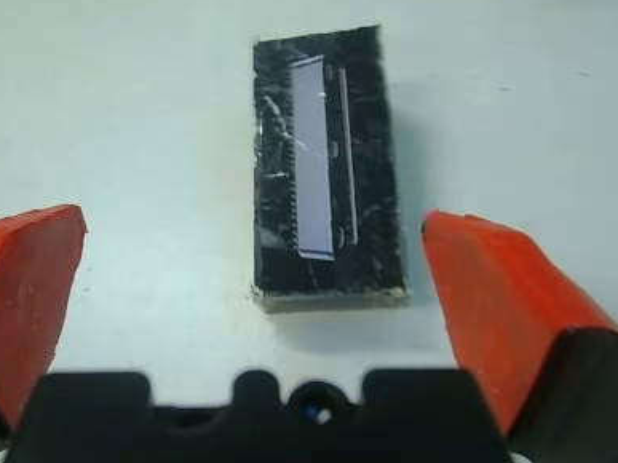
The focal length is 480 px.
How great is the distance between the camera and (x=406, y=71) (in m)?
0.255

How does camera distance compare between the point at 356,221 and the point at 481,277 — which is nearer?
the point at 481,277

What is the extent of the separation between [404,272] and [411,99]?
109 mm

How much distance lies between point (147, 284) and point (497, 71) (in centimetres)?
19.4

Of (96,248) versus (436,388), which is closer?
(436,388)

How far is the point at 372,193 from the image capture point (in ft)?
0.591

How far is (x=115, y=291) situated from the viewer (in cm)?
20.6

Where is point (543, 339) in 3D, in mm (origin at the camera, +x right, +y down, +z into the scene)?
(36, 17, 78)

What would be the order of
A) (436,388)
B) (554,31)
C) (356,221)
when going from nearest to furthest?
1. (436,388)
2. (356,221)
3. (554,31)

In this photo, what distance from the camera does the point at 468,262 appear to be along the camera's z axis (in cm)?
10.1

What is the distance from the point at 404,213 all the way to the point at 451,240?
0.342 feet

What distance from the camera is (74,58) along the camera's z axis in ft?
0.967

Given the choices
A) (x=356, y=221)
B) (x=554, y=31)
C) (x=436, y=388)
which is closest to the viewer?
(x=436, y=388)

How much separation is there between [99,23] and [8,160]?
0.375ft

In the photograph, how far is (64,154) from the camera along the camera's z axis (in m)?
0.253

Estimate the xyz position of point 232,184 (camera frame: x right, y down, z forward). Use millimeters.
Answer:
(-37, -23, 230)

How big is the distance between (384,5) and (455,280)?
0.733ft

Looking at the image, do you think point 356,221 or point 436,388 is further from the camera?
point 356,221

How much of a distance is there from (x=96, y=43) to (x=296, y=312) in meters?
0.226

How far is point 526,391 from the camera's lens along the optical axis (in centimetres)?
8.2

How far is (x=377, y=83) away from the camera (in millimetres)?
195

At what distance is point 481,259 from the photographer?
0.316 ft

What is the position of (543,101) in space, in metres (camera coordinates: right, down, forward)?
(0.105, -0.058, 0.235)
